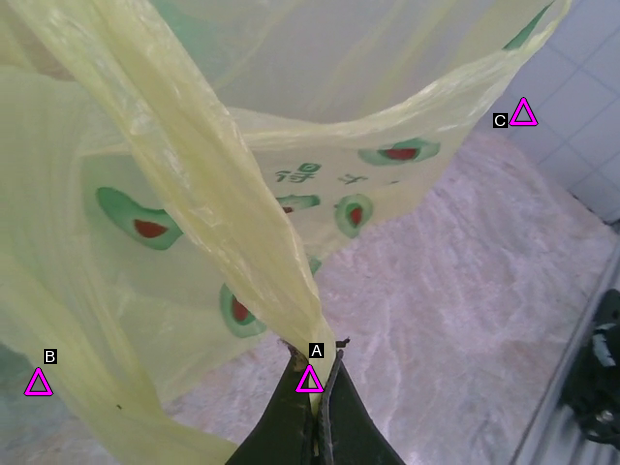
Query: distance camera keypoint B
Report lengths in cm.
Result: Around 24.0 cm
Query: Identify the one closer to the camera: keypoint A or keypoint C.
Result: Keypoint A
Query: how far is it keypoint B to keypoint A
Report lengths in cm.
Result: Around 24.9 cm
